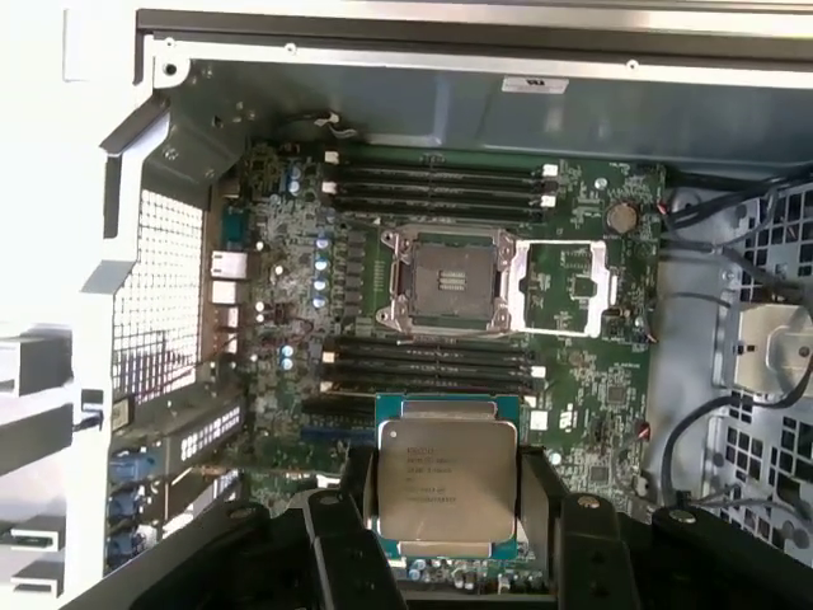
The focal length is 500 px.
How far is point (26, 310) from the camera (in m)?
0.39
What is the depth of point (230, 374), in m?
0.35
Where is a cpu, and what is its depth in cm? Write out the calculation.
Location: (449, 475)
Opposite edges: (440, 556), (443, 396)
Apparent span = √((443 − 440)² + (556 − 396)²) = 160 px
Actual span ≈ 5.0 cm
Distance = focal length × actual span / apparent span = 500 × 5.0 / 160 = 15.6 cm
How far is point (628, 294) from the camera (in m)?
0.35
